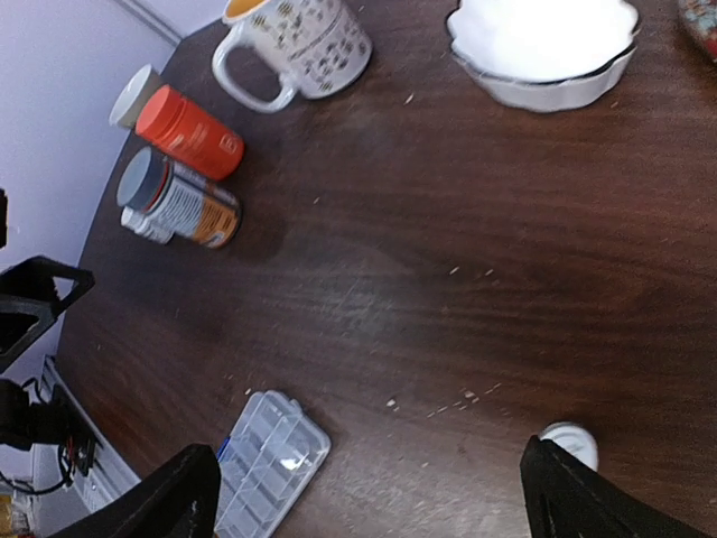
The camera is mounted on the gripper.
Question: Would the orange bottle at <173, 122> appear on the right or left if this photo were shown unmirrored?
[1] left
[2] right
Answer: [1]

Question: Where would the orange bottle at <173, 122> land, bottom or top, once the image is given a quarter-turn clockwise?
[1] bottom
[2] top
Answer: [2]

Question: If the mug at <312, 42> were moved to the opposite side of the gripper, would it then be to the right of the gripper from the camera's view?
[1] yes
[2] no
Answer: [1]

